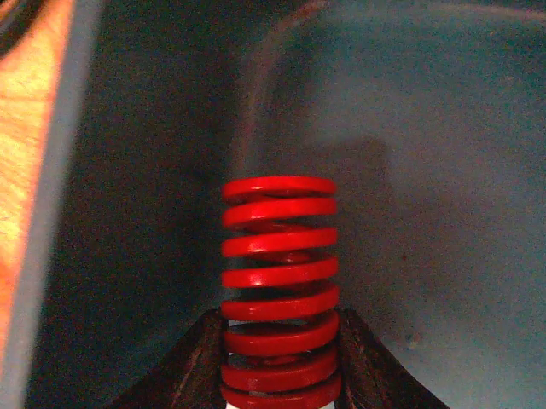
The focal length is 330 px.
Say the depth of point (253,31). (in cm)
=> 10.6 centimetres
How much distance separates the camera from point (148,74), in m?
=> 0.069 metres
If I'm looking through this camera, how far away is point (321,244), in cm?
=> 7.8 centimetres
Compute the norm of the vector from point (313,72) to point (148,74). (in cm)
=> 6.2 centimetres
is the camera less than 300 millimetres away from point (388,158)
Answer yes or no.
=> yes
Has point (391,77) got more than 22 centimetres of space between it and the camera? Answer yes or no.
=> no
